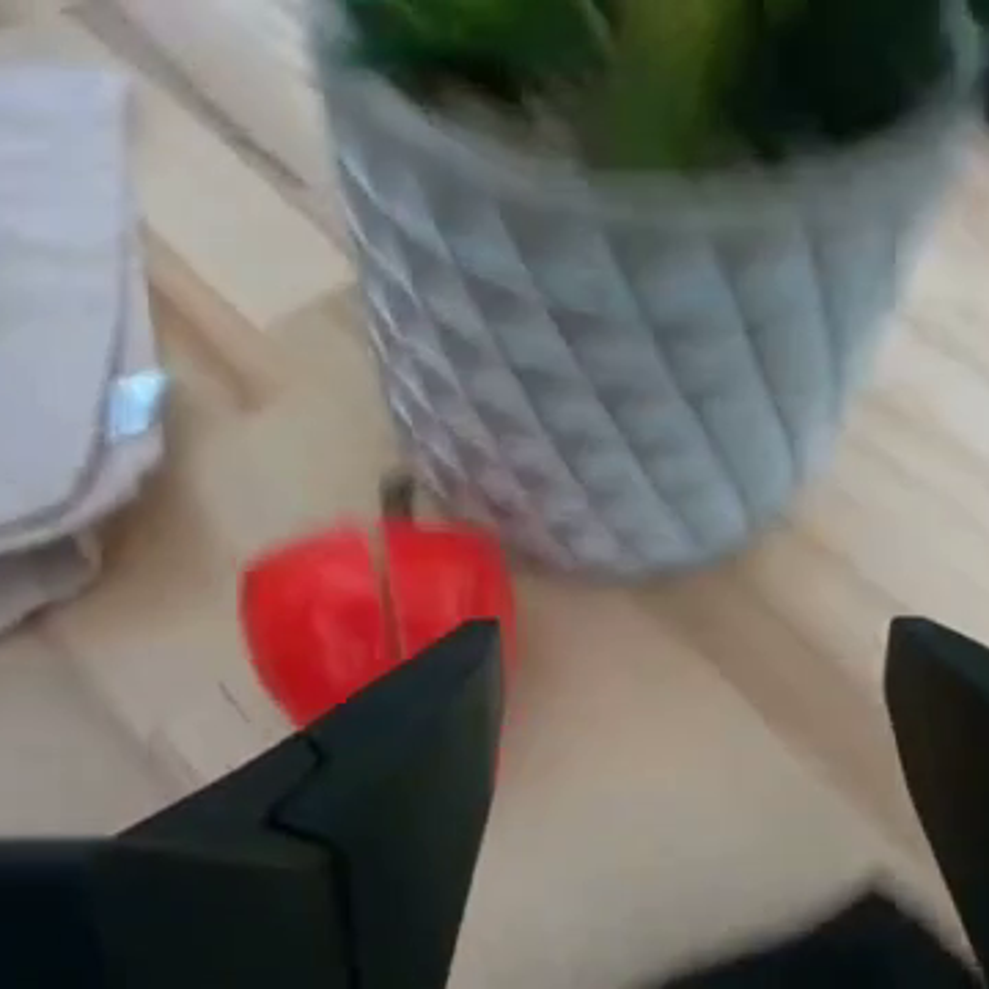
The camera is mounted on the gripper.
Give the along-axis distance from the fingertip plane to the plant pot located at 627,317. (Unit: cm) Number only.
6.3
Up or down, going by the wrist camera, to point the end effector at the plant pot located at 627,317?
up
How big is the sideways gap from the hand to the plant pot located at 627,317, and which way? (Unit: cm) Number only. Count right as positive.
-1.0
